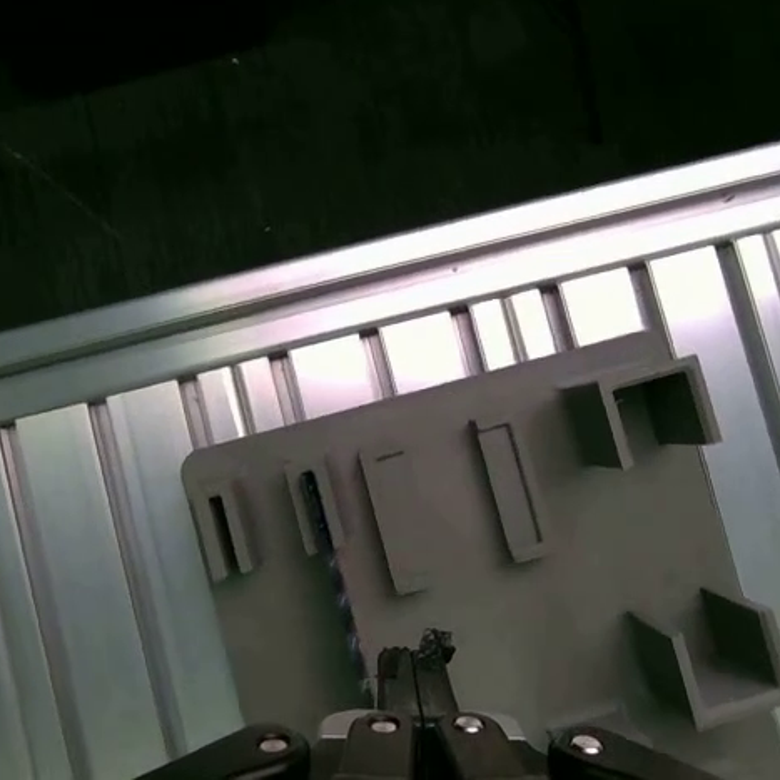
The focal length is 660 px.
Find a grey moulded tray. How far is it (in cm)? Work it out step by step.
Pixel: (523, 511)
Opposite edges: (236, 679), (728, 551)
Size in pixels = sqrt((728 - 236)^2 + (679 - 551)^2) = 508 px
Real size: about 20.8 cm
Distance from the camera = focal length * real size / size in pixels = 660 * 20.8 / 508 = 27.0 cm
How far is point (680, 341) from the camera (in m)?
0.281
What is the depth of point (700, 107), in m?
1.107
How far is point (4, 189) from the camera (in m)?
1.089
